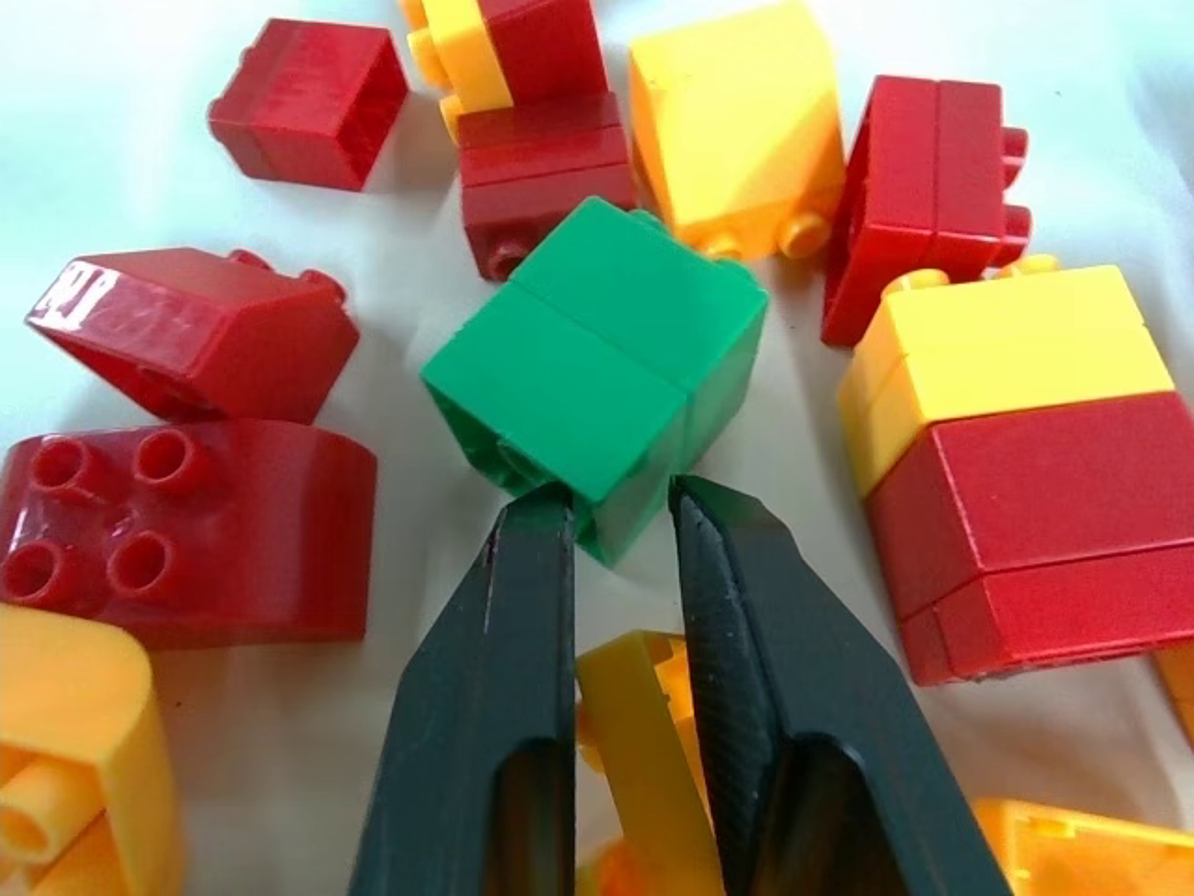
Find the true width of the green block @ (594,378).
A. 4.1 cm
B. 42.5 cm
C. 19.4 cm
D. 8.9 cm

A

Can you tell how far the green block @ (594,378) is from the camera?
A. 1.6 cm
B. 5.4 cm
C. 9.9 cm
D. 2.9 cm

C

